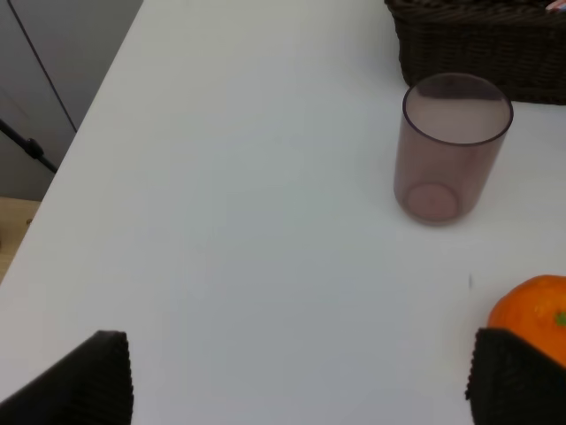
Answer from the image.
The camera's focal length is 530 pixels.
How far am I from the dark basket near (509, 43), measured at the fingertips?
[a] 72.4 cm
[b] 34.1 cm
b
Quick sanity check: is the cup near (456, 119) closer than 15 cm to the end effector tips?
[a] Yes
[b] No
b
